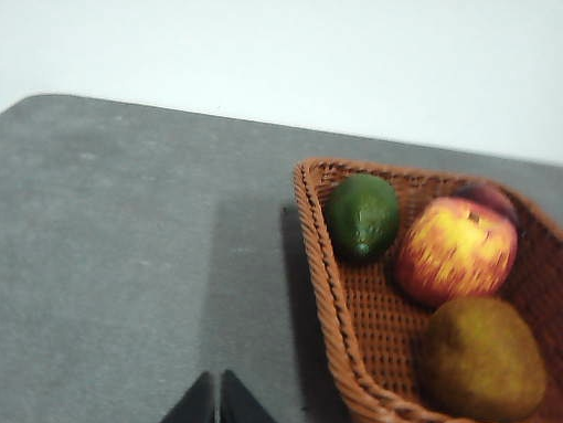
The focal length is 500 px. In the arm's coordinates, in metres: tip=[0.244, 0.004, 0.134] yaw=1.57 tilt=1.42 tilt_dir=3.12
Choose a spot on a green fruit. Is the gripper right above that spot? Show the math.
Green fruit: at (360, 210)
Where the gripper would land: below the picture
Offset right in the picture: about 0.108 m
Offset up in the picture: about 0.243 m
Picture right, in the arm's axes = (cos(yaw), sin(yaw)) = (cos(1.57), sin(1.57)) = (0.001, 1.000)
Picture up, in the arm's axes = (-sin(yaw), cos(yaw)) = (-1.000, 0.001)
Move = offset right * picture right + offset up * picture up = 0.108 * (0.001, 1.000) + 0.243 * (-1.000, 0.001) = (-0.243, 0.108) m
Goal = tip + move = (0.244, 0.004) + (-0.243, 0.108) = (0.001, 0.112) m
Distance to move = sqrt((-0.243)^2 + 0.108^2) = 0.266 m
Lined up (within 0.02 m)? 0.266 >= 0.02, so no
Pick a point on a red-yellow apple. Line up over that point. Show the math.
Red-yellow apple: at (458, 249)
Where the gripper would land: below the picture
Offset right in the picture: about 0.155 m
Offset up in the picture: about 0.186 m
Picture right, in the arm's axes = (cos(yaw), sin(yaw)) = (cos(1.57), sin(1.57)) = (0.001, 1.000)
Picture up, in the arm's axes = (-sin(yaw), cos(yaw)) = (-1.000, 0.001)
Move = offset right * picture right + offset up * picture up = 0.155 * (0.001, 1.000) + 0.186 * (-1.000, 0.001) = (-0.186, 0.155) m
Goal = tip + move = (0.244, 0.004) + (-0.186, 0.155) = (0.058, 0.159) m
Distance to move = sqrt((-0.186)^2 + 0.155^2) = 0.242 m
Lined up before moving (within 0.02 m)? 0.242 >= 0.02, so no
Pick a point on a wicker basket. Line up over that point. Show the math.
Wicker basket: at (372, 326)
Where the gripper would land: below the picture
Offset right in the picture: about 0.114 m
Offset up in the picture: about 0.174 m
Picture right, in the arm's axes = (cos(yaw), sin(yaw)) = (cos(1.57), sin(1.57)) = (0.001, 1.000)
Picture up, in the arm's axes = (-sin(yaw), cos(yaw)) = (-1.000, 0.001)
Move = offset right * picture right + offset up * picture up = 0.114 * (0.001, 1.000) + 0.174 * (-1.000, 0.001) = (-0.174, 0.114) m
Goal = tip + move = (0.244, 0.004) + (-0.174, 0.114) = (0.070, 0.118) m
Distance to move = sqrt((-0.174)^2 + 0.114^2) = 0.208 m
Lined up before moving (within 0.02 m)? 0.208 >= 0.02, so no
